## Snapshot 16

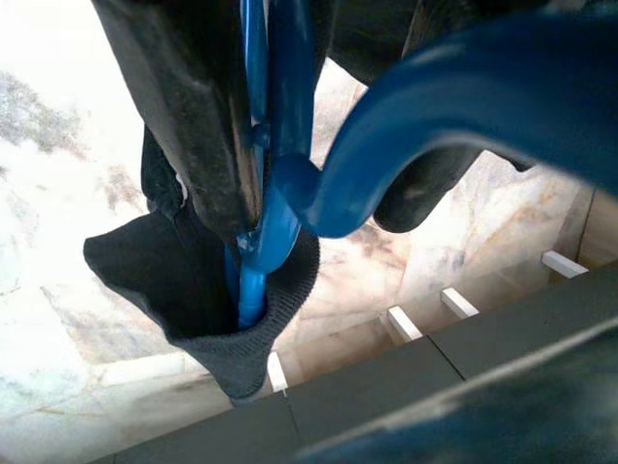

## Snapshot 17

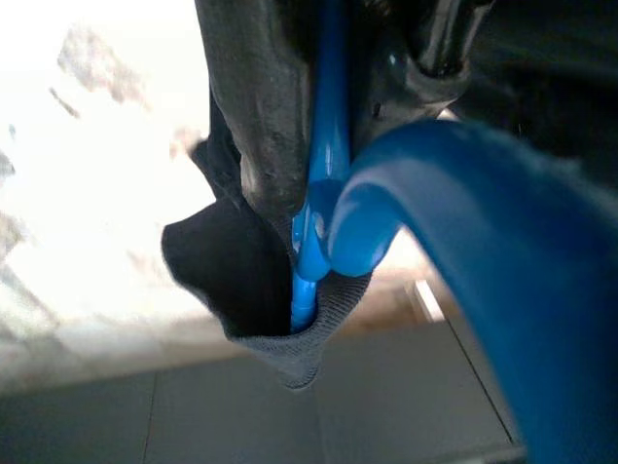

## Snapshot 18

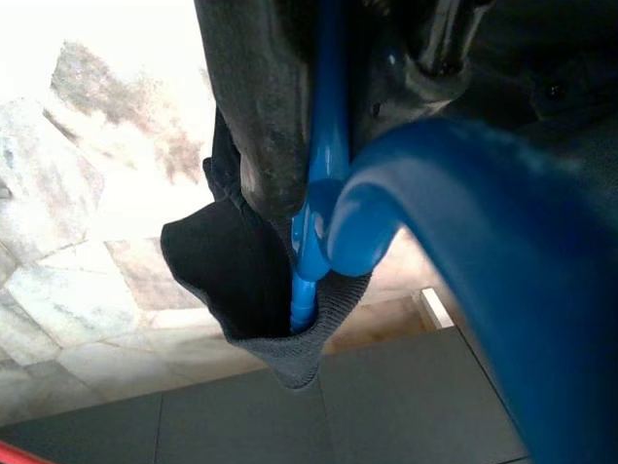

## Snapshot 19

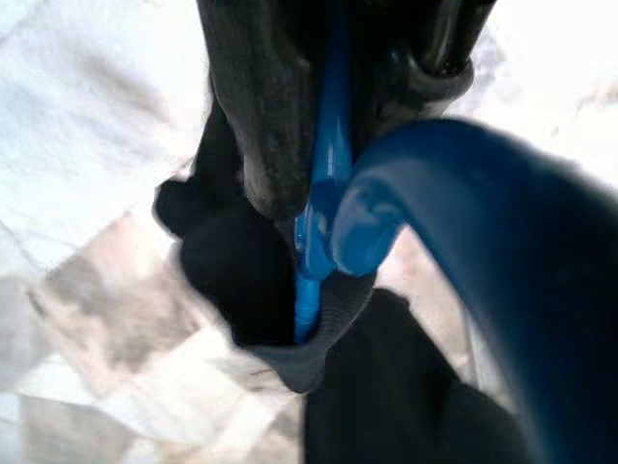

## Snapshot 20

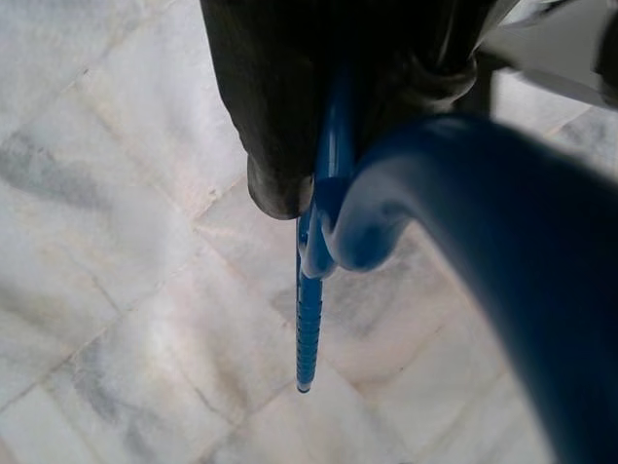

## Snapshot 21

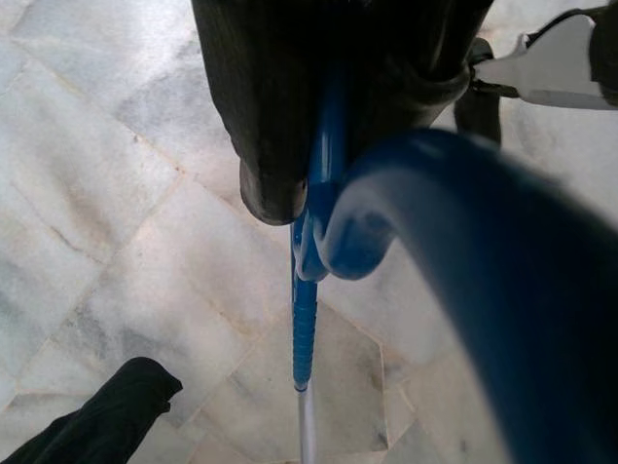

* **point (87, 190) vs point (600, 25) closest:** point (600, 25)
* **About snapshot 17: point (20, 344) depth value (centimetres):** 114.1
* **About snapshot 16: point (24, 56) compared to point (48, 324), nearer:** point (24, 56)
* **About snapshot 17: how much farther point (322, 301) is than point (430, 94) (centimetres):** 4.9
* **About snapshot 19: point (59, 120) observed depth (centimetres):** 66.7
